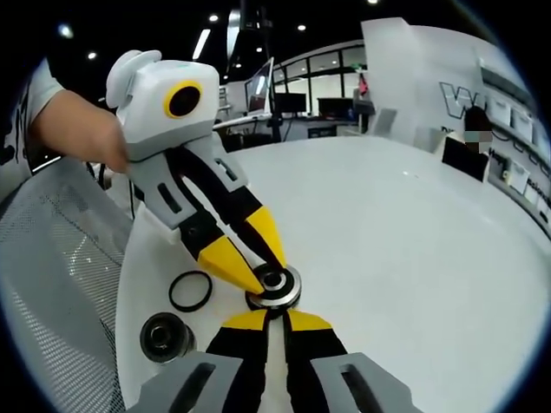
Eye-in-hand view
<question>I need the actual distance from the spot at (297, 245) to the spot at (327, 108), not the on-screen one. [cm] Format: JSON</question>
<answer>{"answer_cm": 323.6}</answer>
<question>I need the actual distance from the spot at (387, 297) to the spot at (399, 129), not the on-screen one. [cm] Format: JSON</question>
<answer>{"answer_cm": 228.2}</answer>
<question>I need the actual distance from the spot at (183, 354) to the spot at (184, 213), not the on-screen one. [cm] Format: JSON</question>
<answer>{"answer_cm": 9.5}</answer>
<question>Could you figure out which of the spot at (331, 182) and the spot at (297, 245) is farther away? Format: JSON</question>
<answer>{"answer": "spot at (331, 182)"}</answer>
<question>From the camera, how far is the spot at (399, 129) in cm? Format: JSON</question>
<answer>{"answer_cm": 165.4}</answer>
